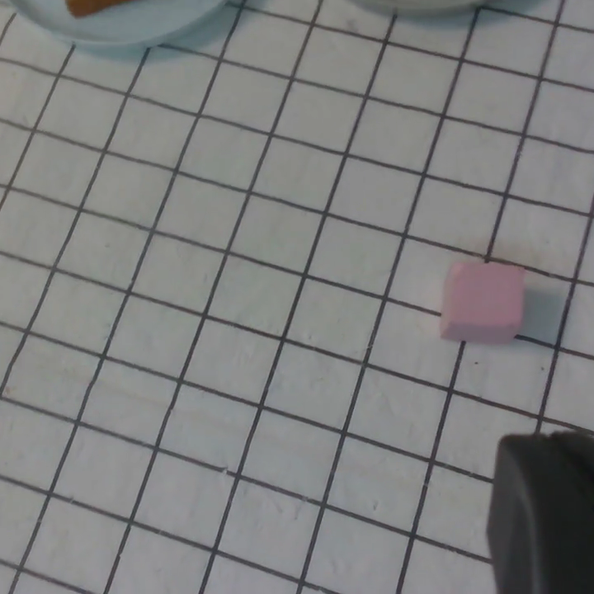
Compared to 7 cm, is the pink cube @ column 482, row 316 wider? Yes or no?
no
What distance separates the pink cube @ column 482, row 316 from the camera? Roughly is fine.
around 38 cm
